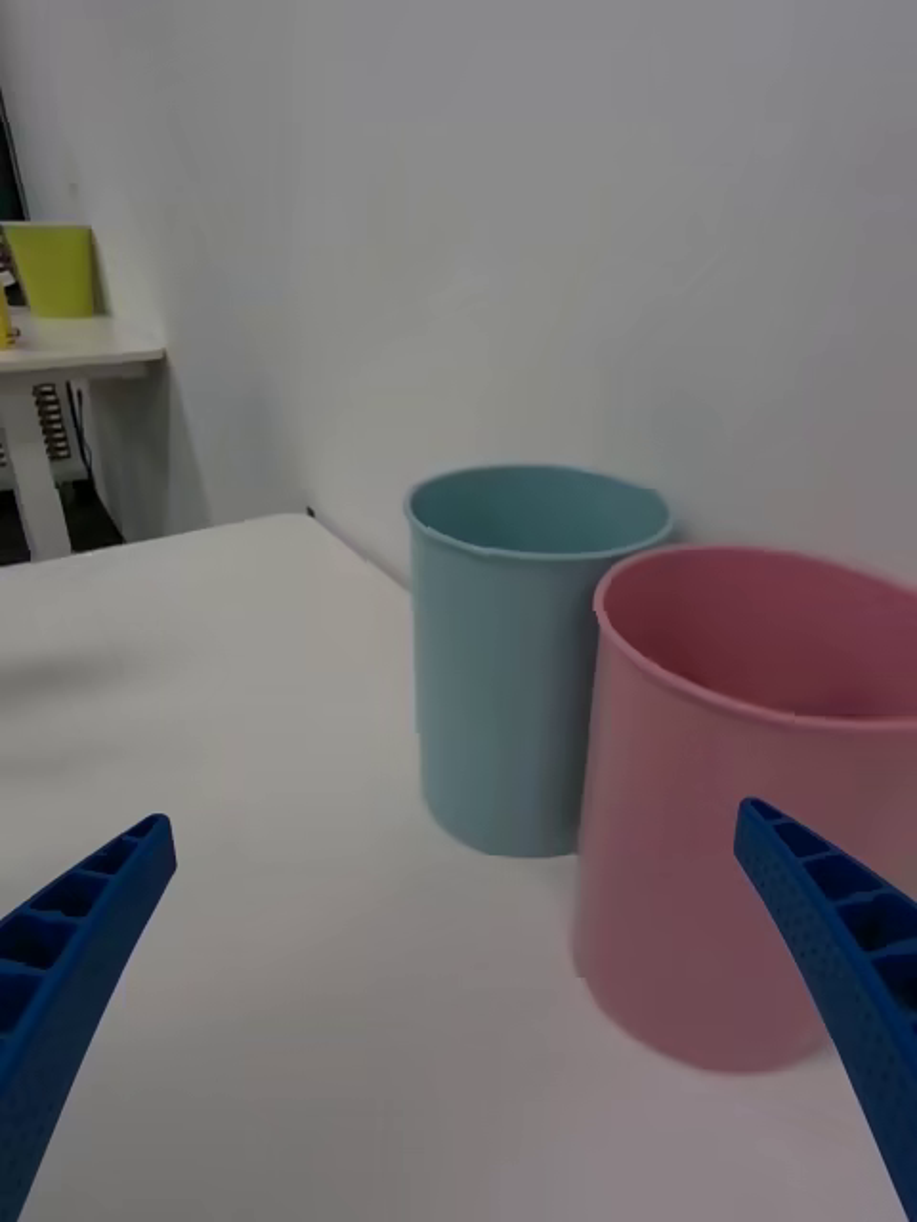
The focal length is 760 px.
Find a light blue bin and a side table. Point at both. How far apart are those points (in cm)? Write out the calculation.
Light blue bin: at (505, 669), depth ≈ 42.5 cm
Side table: at (79, 346), depth ≈ 157.6 cm
Gap across the image ≈ 101.5 cm
Depth gap = 157.6 - 42.5 = 115.1 cm
Distance = √(gap across the image² + depth gap²) = √(101.5² + 115.1²) = 153.5 cm
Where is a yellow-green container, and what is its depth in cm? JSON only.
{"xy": [50, 270], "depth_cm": 189.6}
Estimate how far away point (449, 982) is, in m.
0.416
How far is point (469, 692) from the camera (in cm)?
44.6
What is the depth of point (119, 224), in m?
1.629
